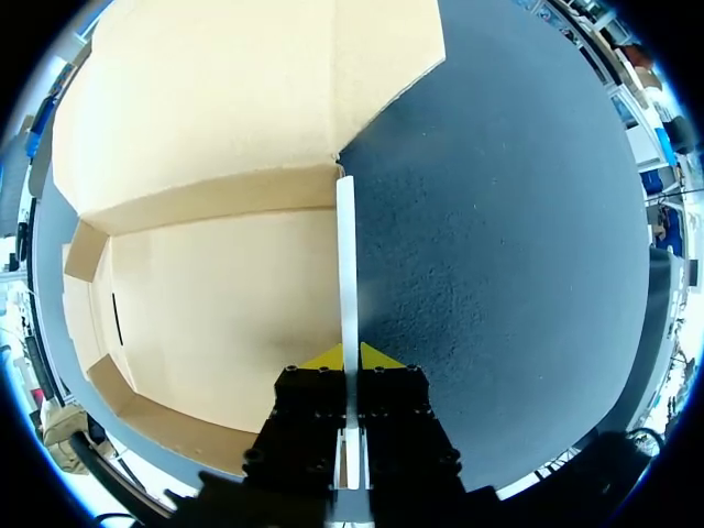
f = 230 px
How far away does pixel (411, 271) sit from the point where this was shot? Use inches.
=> 4.3 inches
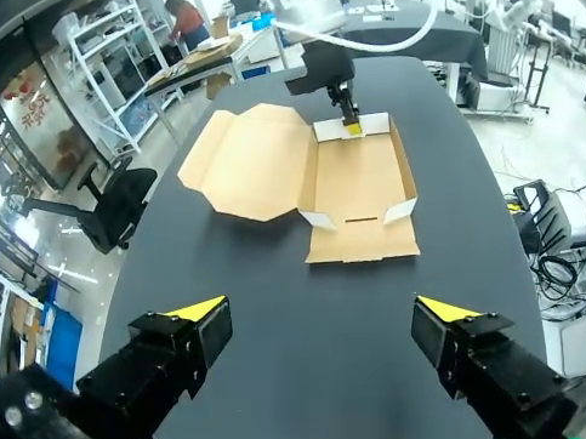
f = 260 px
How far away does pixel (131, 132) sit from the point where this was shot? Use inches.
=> 93.5 inches
